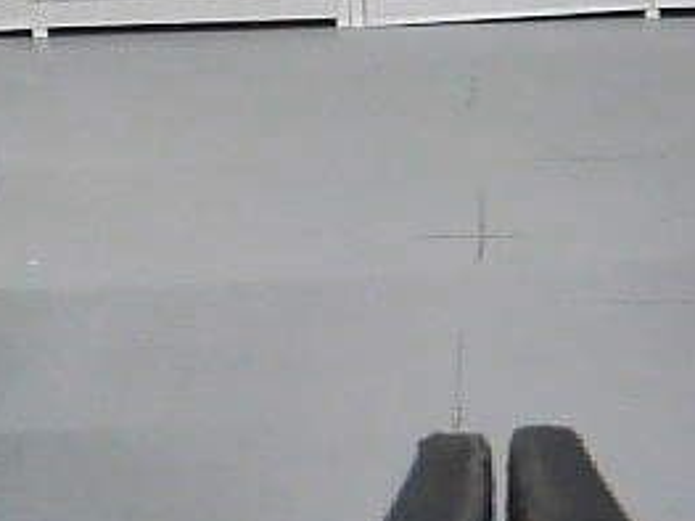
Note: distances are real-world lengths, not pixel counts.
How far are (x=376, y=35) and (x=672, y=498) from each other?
7.642 feet

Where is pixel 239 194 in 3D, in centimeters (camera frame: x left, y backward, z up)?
(22.2, -272.7, 13.7)

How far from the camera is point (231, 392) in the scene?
2000 mm

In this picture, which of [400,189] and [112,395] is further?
[400,189]

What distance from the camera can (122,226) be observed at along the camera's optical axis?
262.6 cm

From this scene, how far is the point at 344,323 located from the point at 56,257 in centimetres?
63.5

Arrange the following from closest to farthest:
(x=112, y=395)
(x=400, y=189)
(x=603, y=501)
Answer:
(x=603, y=501) → (x=112, y=395) → (x=400, y=189)

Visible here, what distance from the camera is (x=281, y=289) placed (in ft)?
7.559

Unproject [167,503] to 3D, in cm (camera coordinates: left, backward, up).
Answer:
(23.1, -175.4, -31.6)

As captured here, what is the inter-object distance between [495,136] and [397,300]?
32.65 inches

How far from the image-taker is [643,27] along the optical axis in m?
3.665

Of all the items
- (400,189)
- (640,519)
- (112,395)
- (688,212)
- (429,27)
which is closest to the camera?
(640,519)

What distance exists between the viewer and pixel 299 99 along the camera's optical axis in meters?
3.284

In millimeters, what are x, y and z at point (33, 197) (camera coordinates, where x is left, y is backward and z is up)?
(646, -2793, 134)

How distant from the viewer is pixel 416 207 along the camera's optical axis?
260.4cm

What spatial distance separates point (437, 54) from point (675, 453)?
2004 mm

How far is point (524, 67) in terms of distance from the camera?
3408 millimetres

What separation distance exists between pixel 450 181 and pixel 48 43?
169.3 centimetres

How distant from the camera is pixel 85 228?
8.615 ft

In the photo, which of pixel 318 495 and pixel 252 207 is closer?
pixel 318 495

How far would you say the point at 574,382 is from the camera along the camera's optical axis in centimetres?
194.0

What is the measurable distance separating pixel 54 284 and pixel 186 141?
2.443ft

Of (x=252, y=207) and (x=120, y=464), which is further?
(x=252, y=207)
